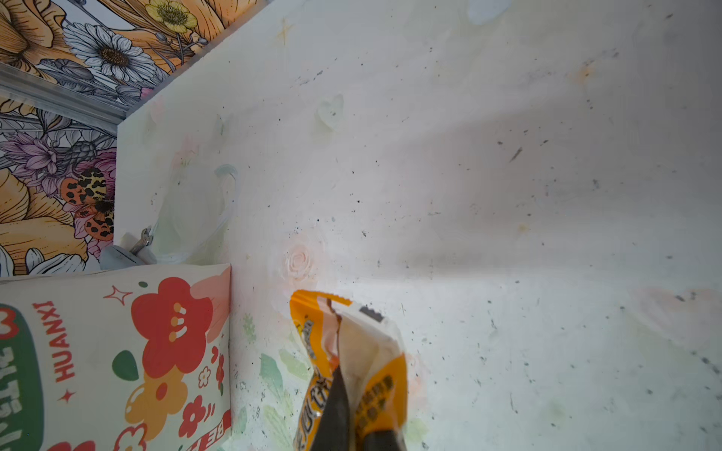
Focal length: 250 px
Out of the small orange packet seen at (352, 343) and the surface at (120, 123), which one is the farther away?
the surface at (120, 123)
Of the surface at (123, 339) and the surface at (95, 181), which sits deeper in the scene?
the surface at (95, 181)
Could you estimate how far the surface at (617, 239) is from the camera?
16 centimetres
